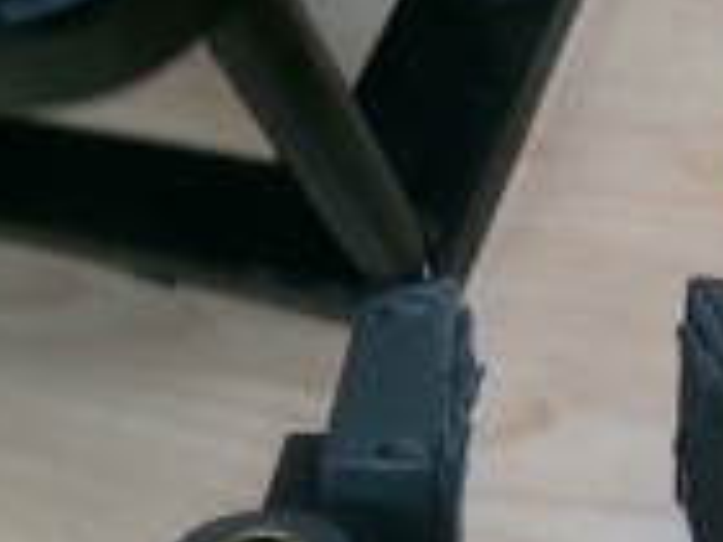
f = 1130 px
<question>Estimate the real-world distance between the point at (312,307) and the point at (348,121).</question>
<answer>roughly 0.058 meters</answer>
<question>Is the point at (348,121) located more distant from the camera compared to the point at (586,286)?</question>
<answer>nope</answer>
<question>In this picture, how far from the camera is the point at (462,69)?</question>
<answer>roughly 0.248 meters</answer>
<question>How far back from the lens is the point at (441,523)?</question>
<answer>roughly 0.078 meters</answer>
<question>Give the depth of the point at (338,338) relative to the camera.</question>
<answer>roughly 0.237 meters</answer>
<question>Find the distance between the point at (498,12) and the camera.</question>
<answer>roughly 0.253 meters</answer>
